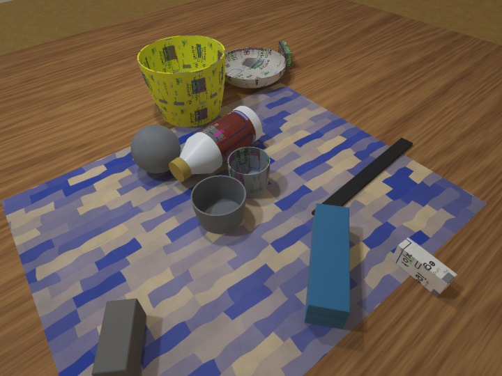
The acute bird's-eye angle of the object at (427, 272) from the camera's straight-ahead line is 35 deg.
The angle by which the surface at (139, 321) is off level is 90 deg.
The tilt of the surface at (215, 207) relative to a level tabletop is 0 deg.
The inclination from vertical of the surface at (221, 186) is 6 deg.
